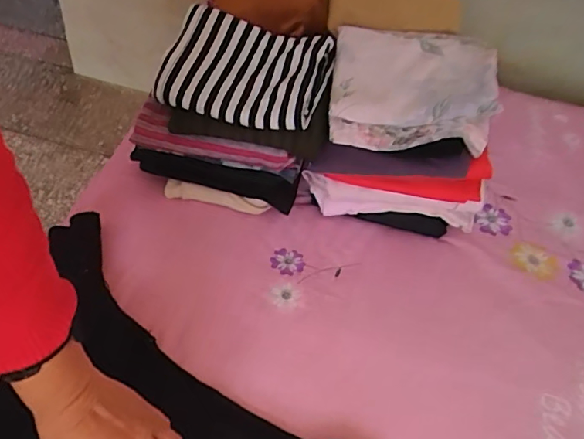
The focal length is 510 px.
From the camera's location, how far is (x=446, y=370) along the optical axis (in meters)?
0.606

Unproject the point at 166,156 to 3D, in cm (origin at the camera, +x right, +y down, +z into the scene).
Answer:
(-17.2, -8.6, 69.4)

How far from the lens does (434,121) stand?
2.013ft

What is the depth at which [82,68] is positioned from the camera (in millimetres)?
1598

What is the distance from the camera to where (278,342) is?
614 millimetres

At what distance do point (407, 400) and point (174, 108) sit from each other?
455mm

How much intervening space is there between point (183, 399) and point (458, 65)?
1.682 ft

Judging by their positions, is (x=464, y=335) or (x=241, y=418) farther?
(x=464, y=335)

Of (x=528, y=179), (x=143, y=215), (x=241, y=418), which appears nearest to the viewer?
(x=241, y=418)

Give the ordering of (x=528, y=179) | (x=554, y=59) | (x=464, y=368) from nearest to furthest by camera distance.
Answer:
(x=464, y=368)
(x=528, y=179)
(x=554, y=59)

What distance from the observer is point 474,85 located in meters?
0.611

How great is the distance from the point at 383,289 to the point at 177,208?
0.305m

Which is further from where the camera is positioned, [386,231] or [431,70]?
[386,231]

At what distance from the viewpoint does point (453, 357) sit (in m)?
0.617

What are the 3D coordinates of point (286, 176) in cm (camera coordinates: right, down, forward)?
(-0.7, -5.8, 68.7)

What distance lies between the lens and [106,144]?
4.755ft

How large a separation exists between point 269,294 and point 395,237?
0.214 metres

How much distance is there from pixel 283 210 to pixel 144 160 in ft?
0.675

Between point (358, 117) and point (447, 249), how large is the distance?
23.8 cm

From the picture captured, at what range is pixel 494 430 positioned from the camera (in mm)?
567

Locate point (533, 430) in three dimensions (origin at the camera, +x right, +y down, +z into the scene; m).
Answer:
(0.273, 0.238, 0.573)

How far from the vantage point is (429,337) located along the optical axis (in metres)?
0.631

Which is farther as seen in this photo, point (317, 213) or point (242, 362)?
point (317, 213)
